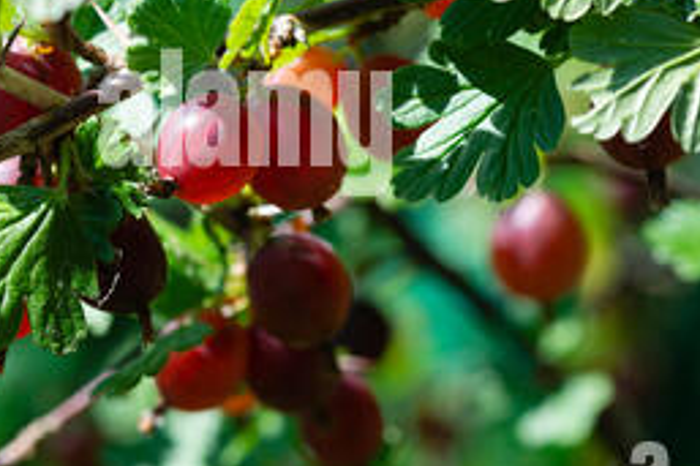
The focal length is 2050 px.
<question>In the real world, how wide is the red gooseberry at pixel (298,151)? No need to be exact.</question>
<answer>roughly 13 mm</answer>
